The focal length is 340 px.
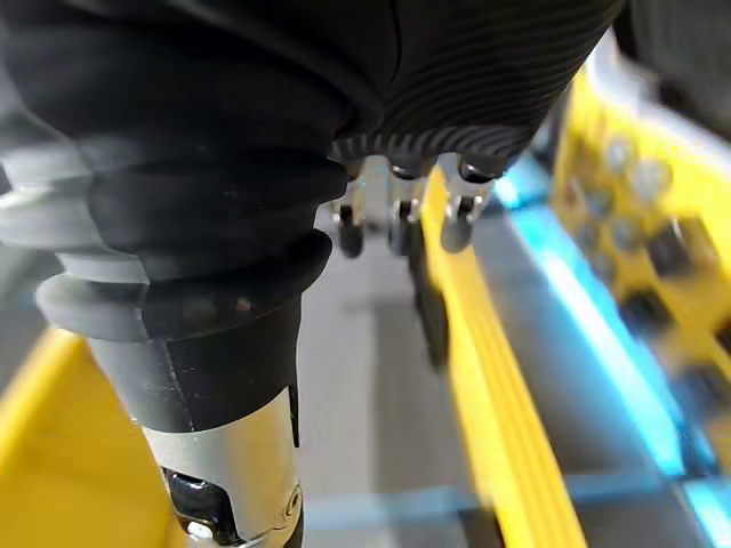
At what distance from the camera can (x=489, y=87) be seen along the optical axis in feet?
0.257

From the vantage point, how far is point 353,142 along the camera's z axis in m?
0.096

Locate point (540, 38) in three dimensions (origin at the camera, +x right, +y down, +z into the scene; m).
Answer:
(0.035, -0.049, 0.067)

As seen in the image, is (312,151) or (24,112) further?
(312,151)

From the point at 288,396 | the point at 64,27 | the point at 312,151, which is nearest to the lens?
the point at 64,27

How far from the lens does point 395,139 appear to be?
9.7 centimetres

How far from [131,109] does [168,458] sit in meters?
0.076

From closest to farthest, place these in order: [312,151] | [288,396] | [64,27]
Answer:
[64,27], [312,151], [288,396]

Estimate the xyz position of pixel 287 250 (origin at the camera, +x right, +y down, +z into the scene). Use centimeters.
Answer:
(-1.4, -0.8, 6.7)

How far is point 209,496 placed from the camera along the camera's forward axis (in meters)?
0.089

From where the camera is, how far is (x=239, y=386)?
75 mm

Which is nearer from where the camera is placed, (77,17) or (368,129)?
(77,17)

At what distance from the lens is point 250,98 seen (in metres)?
0.049

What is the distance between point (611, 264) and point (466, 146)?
0.979m

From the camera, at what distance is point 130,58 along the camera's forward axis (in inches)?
1.55

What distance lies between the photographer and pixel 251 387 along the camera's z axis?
0.077 metres

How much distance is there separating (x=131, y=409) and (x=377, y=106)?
0.081 metres

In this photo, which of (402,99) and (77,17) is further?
(402,99)

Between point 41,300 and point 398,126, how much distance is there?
0.084 metres

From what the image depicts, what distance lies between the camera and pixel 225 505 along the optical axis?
92 millimetres

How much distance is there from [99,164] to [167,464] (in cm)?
7.1

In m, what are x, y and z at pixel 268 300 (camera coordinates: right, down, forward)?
(-0.016, 0.002, 0.063)

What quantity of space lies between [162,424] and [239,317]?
0.036 meters
